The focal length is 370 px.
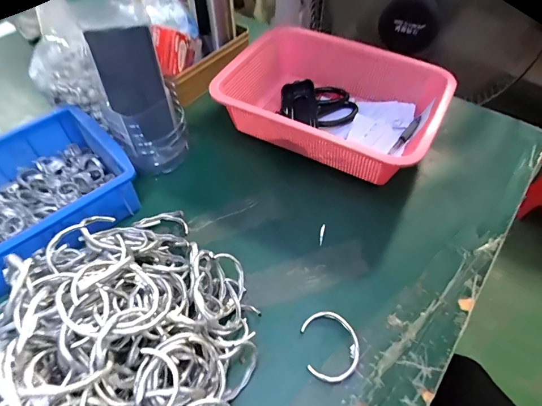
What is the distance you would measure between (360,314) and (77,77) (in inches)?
18.82

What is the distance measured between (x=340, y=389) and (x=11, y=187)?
18.53 inches

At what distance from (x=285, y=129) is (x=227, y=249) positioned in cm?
17.2

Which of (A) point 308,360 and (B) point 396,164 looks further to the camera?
(B) point 396,164

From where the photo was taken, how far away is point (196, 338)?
31.1cm

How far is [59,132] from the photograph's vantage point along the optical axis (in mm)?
504

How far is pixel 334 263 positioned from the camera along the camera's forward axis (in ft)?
1.41

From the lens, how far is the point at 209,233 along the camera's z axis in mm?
445

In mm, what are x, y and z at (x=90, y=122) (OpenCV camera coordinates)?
(-236, -105, 477)

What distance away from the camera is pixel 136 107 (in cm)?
46.4

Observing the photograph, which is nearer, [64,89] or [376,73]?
[64,89]

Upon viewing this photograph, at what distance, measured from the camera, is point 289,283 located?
41.2 centimetres

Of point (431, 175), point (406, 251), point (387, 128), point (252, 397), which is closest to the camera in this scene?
point (252, 397)

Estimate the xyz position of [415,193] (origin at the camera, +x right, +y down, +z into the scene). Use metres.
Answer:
(0.254, -0.017, 0.641)

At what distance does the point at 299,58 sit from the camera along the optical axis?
59.6 cm

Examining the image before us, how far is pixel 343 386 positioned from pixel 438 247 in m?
0.21

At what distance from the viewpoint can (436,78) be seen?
0.50m

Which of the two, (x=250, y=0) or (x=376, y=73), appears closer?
(x=376, y=73)

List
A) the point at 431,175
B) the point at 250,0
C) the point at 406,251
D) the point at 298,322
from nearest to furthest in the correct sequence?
the point at 298,322
the point at 406,251
the point at 431,175
the point at 250,0

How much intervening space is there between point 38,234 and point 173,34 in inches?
12.65

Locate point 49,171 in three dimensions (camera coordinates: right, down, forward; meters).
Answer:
(-0.291, -0.042, 0.481)

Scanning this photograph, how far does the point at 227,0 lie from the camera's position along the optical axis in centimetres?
57.8

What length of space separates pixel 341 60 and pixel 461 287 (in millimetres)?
375
